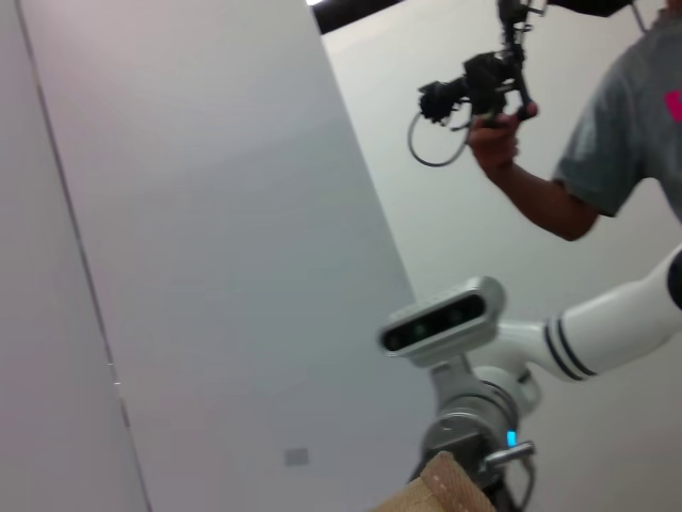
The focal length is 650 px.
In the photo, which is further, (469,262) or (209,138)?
(469,262)

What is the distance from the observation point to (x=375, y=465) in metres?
0.81

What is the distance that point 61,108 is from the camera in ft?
3.08

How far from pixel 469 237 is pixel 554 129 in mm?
486

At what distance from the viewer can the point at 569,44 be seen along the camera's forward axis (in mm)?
2356

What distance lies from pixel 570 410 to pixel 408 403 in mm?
1870

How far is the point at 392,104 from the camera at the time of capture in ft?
7.93

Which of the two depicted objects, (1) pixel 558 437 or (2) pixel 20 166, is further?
(1) pixel 558 437

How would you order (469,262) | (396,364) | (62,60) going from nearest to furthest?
(396,364)
(62,60)
(469,262)

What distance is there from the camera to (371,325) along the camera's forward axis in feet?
2.74

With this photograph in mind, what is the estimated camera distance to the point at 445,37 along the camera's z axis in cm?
243.4

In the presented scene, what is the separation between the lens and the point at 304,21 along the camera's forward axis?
90.7 cm

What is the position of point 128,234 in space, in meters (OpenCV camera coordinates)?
(-0.282, -0.034, 0.895)

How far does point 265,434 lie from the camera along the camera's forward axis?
83.2cm

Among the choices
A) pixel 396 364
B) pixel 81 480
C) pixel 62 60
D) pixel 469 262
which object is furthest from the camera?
pixel 469 262

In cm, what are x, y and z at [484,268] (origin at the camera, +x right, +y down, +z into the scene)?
(52.9, 3.2, 228.9)

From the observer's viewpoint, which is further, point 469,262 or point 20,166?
point 469,262

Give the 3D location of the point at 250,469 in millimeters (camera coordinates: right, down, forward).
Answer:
(-105, 267, 827)

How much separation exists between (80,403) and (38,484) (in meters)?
0.13

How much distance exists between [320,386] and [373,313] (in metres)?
0.12

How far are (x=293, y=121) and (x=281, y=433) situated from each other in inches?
16.36

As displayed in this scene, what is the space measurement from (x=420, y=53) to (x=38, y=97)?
1751mm

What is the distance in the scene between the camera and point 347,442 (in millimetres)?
818
